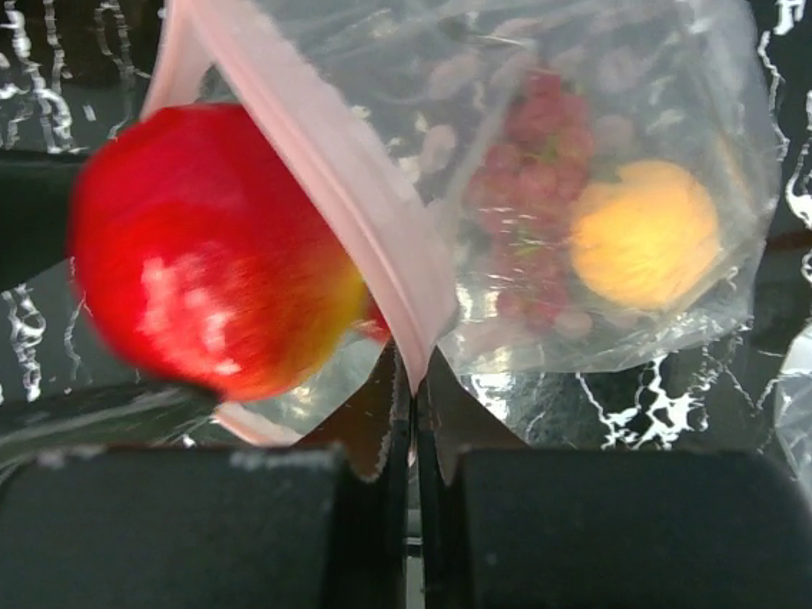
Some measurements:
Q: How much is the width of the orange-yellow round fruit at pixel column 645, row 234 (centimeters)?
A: 9.0 centimeters.
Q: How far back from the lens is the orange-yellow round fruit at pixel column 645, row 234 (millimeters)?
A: 332 millimeters.
